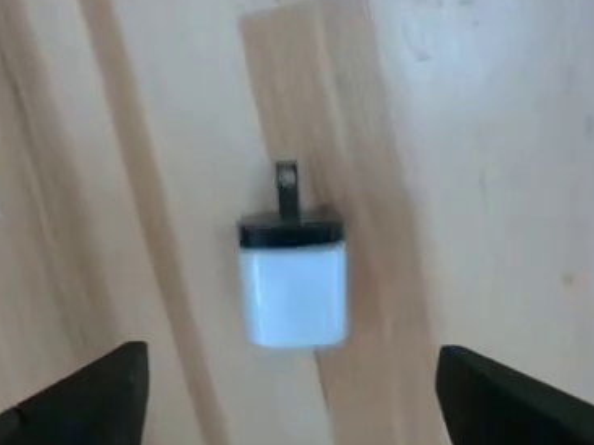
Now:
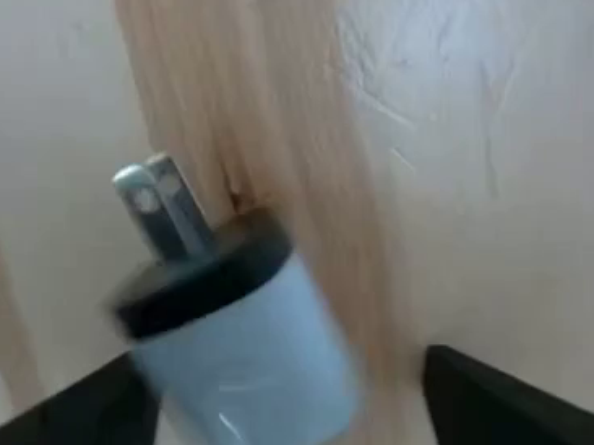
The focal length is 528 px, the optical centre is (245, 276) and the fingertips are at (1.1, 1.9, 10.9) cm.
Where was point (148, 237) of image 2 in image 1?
[278, 199]
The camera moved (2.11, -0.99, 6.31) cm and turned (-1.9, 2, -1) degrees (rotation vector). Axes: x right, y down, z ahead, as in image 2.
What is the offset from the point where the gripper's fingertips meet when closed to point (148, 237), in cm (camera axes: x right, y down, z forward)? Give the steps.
Match in image 1: (278, 199)
Lens distortion: small
Without the rotation = (278, 199) rotated by (1.9, -2, 1) degrees = (261, 182)
Shift in x = 261 - 148 = 113 px
Pixels from centre = 261 - 245 = 16 px
Depth = (focal length × move right - pixels from centre × move ahead) / shift = (528 × 2.11 - 16 × 6.31) / 113 = (1114.08 - 100.96) / 113 = 1013.12 / 113 = 9.0 cm
Right of the camera = (x - centre x) × depth / focal length = (148 - 245) × 9.0 / 528 = -1.7 cm
Down from the camera = (y - centre y) × depth / focal length = (237 - 276) × 9.0 / 528 = -0.7 cm
Offset = (right, down, depth) - fingertips = (-1.7, -0.7, 9.0) - (1.1, 1.9, 10.9) = (-2.8, -2.6, -1.9) cm
Would the fingertips close on that exact spot? no
